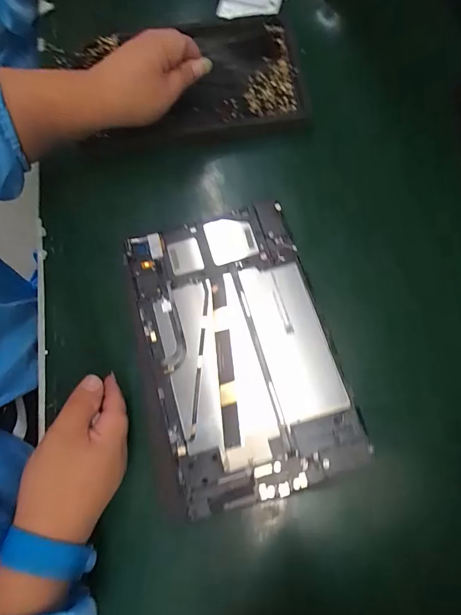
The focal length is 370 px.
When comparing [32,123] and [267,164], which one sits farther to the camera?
[267,164]

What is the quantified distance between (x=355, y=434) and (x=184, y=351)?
15.1cm

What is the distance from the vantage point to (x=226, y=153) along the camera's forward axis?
16.04 inches

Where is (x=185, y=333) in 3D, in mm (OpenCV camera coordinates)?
(-39, 22, 319)

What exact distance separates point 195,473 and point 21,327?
0.209 meters

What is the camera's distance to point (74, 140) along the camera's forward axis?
1.228ft

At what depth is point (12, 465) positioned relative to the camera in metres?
0.292

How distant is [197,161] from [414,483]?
1.507 ft

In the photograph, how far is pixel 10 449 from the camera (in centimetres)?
29.4

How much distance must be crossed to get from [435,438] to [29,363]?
46.5cm

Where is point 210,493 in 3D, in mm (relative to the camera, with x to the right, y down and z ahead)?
(-15, 141, 282)

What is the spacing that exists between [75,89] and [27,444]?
316mm

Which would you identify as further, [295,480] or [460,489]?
[460,489]

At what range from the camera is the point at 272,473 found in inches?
11.07

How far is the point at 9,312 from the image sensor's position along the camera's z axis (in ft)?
1.104

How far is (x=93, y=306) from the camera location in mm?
370

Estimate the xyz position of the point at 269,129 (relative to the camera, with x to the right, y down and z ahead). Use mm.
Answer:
(41, -185, 389)

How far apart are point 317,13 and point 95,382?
0.502m

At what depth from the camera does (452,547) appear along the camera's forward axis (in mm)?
420

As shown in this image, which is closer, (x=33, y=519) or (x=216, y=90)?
(x=33, y=519)

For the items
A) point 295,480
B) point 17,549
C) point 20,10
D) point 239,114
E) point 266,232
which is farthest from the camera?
point 20,10

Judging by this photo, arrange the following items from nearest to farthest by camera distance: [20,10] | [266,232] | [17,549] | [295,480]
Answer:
[17,549] → [295,480] → [266,232] → [20,10]

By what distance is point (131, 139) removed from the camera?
381mm
